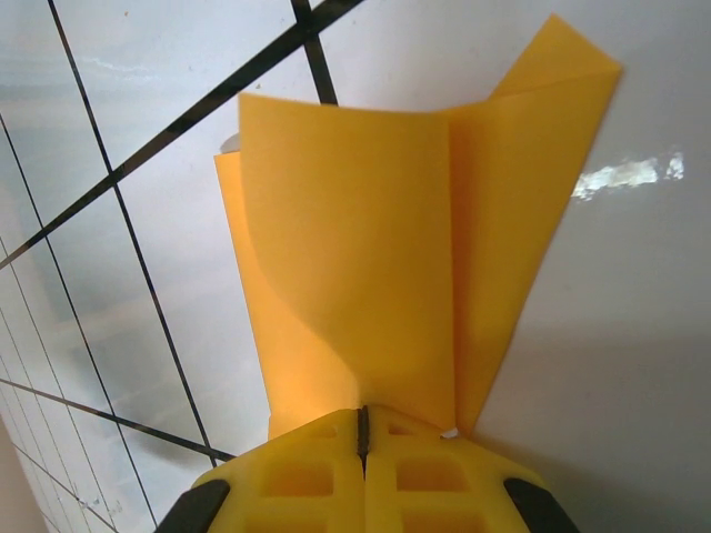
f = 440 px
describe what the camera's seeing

A yellow gripper is at the edge of a folded orange-yellow sheet that looks like paper, over a shiny white surface with dark grid lines.

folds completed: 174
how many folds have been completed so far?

174 folds have been completed.

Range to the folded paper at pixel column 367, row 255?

~7.7 centimeters.

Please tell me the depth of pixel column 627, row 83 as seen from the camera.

~4.9 centimeters.

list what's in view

A folded orange-yellow sheet, yellow gripper fingers, and a glossy white surface with dark lines.

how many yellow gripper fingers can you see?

There are two.

